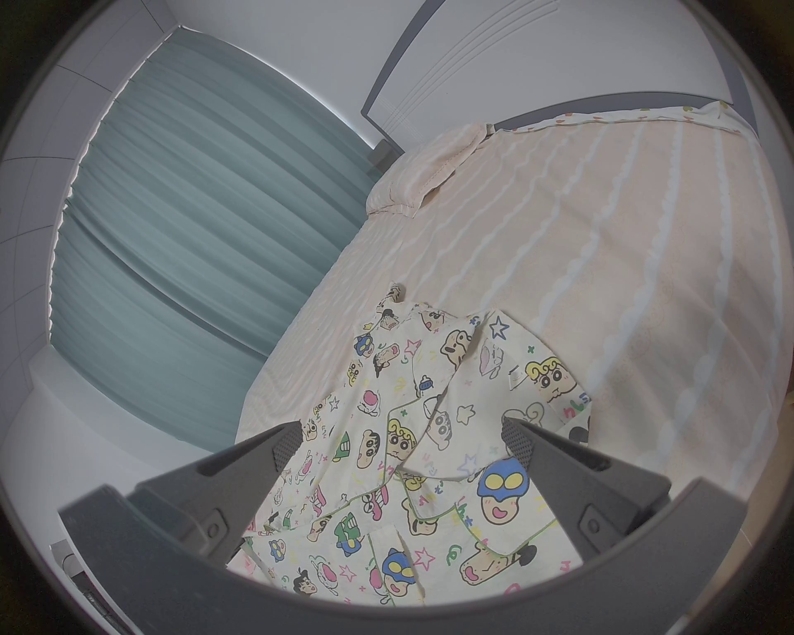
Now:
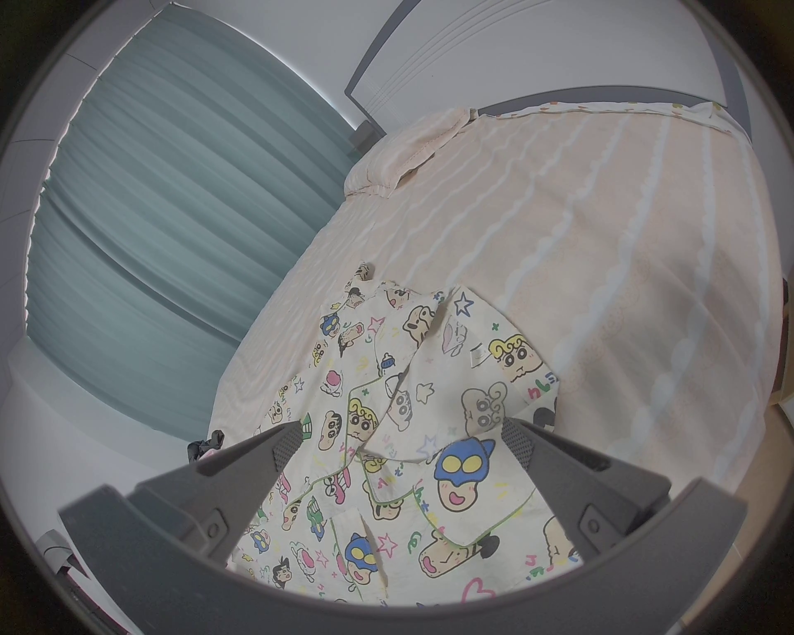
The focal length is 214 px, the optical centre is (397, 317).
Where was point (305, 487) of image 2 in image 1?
[341, 503]
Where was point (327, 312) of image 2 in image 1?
[360, 333]
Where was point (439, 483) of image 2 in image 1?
[483, 499]
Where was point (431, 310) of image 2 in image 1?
[468, 334]
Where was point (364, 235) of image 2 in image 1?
[392, 255]
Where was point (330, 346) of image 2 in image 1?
[365, 366]
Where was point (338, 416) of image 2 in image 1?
[376, 435]
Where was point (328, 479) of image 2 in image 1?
[366, 496]
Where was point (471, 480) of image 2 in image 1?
[513, 495]
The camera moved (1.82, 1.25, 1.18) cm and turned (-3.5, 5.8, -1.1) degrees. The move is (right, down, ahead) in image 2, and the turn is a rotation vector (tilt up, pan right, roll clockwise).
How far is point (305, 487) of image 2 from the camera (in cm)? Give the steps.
Same point in image 1: (341, 503)
Lens distortion: too large to triangulate
Estimated depth ~ 22.2 cm
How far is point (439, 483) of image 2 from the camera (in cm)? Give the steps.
Same point in image 1: (483, 499)
Lens distortion: too large to triangulate
Estimated depth ~ 12.5 cm
